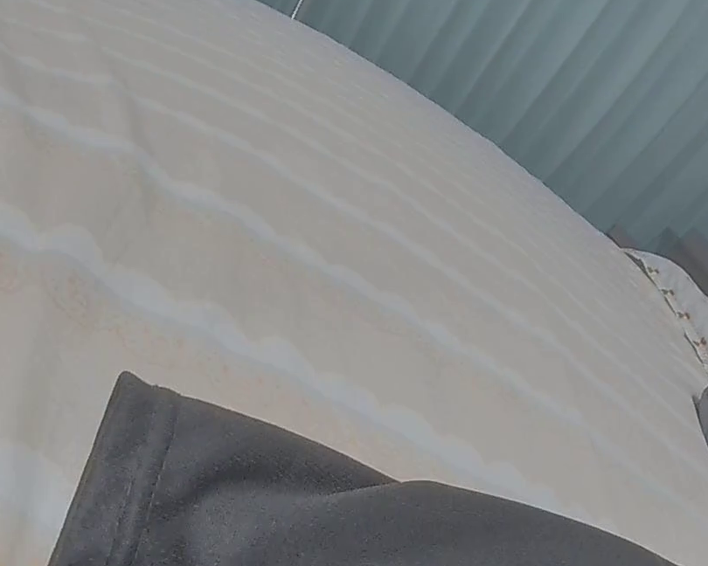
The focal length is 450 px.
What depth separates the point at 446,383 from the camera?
0.21 metres

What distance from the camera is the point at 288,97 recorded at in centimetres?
42.1

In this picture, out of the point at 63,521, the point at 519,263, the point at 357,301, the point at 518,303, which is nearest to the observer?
the point at 63,521

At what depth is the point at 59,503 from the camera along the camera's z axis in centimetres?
7.6

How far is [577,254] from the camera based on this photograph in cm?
74.7

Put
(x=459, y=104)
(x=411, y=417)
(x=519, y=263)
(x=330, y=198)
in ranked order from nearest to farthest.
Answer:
(x=411, y=417) < (x=330, y=198) < (x=519, y=263) < (x=459, y=104)

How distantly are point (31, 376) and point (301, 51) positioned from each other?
27.86 inches

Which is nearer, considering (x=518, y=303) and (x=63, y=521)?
(x=63, y=521)

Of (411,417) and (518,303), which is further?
(518,303)

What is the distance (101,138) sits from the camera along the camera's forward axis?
19.1 centimetres

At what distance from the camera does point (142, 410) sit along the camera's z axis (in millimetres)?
106

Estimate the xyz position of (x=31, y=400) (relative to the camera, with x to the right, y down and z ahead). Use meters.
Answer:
(-0.078, 0.026, 0.089)

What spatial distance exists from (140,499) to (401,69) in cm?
158.0

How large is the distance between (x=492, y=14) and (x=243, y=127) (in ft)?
4.57

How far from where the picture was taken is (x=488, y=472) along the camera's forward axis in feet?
0.59

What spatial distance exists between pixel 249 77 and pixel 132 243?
1.029 ft

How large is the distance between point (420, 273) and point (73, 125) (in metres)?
0.20

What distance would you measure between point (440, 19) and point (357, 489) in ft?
5.10

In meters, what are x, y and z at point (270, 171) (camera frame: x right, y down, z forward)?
(-0.046, -0.065, 0.265)

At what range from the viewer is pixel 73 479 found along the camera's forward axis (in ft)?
0.27

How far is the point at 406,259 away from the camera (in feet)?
0.92

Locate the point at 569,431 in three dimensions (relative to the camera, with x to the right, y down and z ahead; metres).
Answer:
(0.130, 0.080, 0.258)

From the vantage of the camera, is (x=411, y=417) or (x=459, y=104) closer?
(x=411, y=417)
